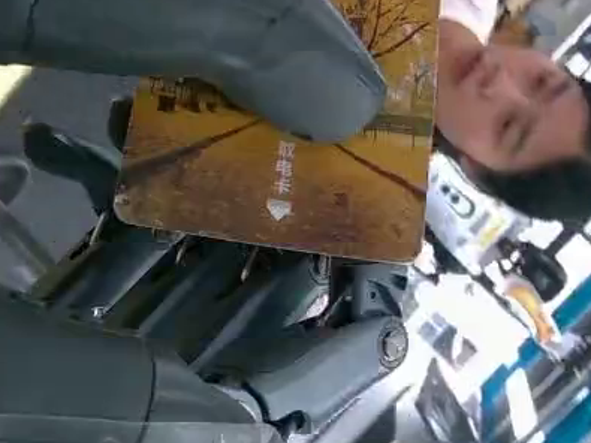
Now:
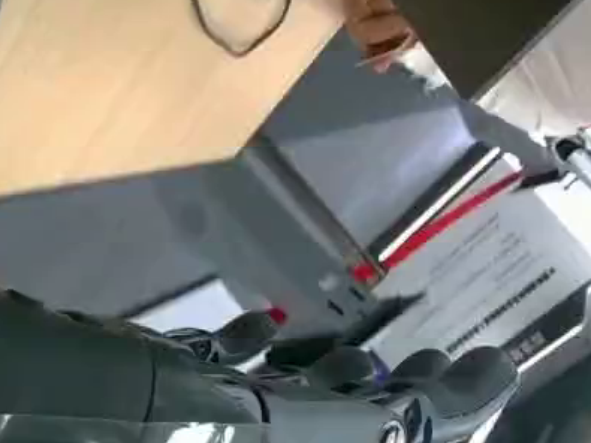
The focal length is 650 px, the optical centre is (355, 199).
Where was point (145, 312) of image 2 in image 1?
out of view
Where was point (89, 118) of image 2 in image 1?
out of view
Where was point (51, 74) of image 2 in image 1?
out of view
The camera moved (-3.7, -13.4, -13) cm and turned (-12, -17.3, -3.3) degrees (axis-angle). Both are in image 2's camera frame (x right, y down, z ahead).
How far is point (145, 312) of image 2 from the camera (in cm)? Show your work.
In image 1: out of view, so can't triangulate
Estimated depth: about 371.8 cm
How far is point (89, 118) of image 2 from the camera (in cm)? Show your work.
In image 1: out of view, so can't triangulate
Estimated depth: about 54.8 cm
